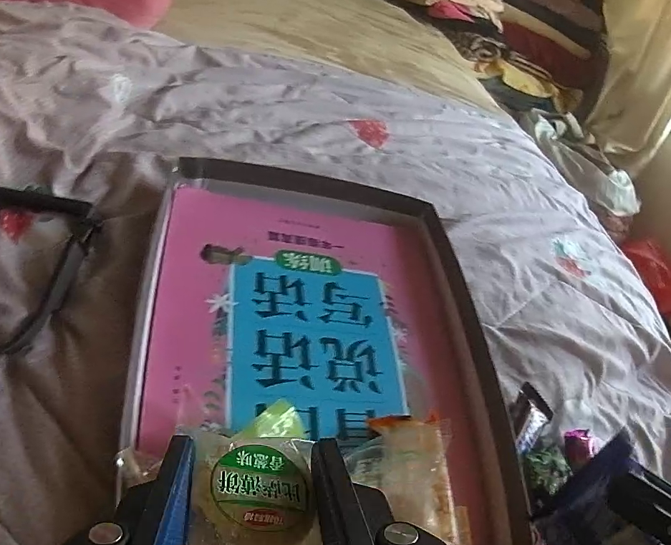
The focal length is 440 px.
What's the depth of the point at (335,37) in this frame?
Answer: 34.8 inches
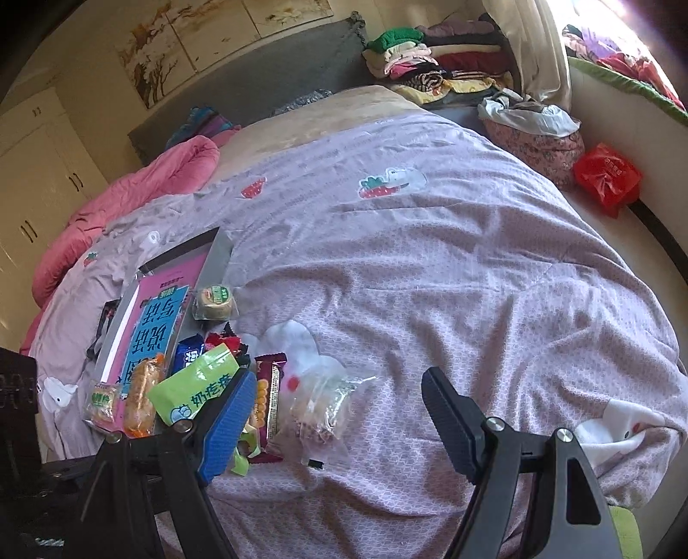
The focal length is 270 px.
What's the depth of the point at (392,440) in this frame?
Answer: 5.8 inches
